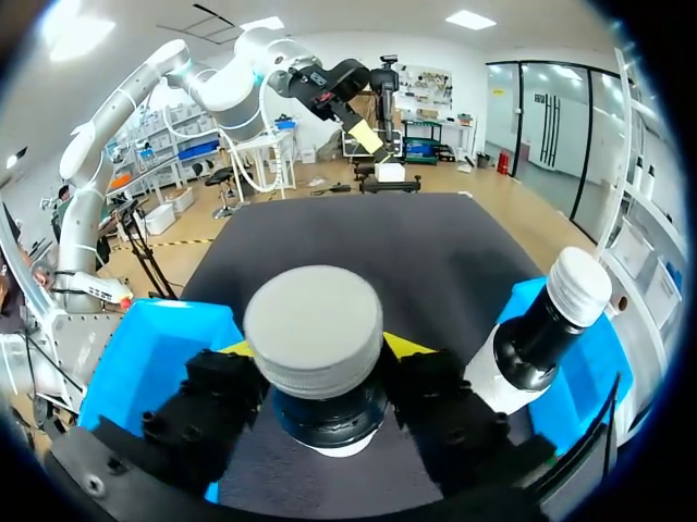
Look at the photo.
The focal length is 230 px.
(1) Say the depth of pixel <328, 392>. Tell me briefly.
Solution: Along the camera's viewing axis, pixel <328, 392> is 2.5 inches out.
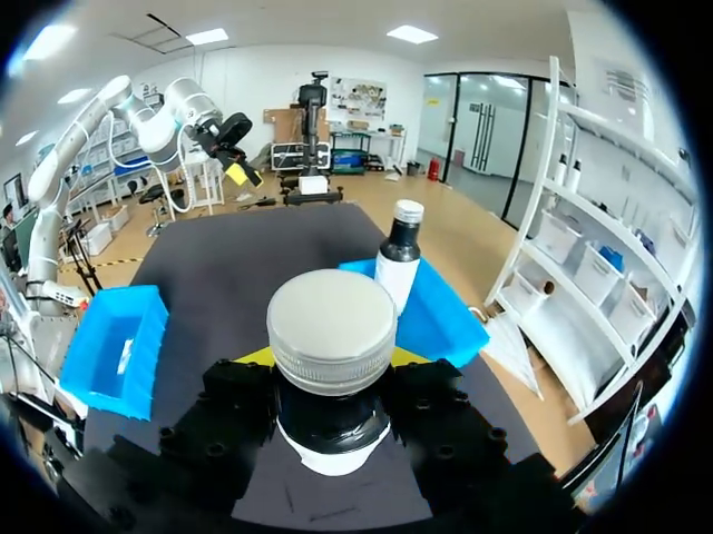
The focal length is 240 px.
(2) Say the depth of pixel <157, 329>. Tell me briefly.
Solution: Along the camera's viewing axis, pixel <157, 329> is 11.4 inches out.
